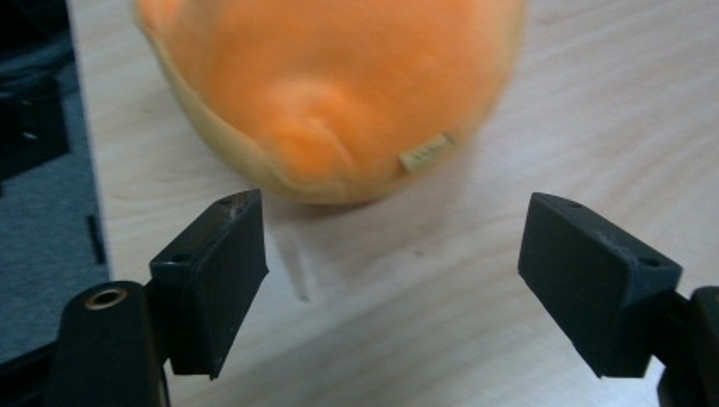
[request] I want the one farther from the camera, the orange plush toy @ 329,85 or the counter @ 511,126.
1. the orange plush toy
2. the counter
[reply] 2
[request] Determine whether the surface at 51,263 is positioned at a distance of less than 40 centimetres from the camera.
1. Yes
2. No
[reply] 2
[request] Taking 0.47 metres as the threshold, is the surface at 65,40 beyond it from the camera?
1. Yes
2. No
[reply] 1
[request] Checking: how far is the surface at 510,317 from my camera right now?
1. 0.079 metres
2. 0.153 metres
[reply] 2
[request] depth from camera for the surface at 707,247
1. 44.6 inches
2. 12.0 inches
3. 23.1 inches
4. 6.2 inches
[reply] 4
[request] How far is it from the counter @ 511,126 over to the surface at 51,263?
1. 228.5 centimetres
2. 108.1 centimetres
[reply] 2
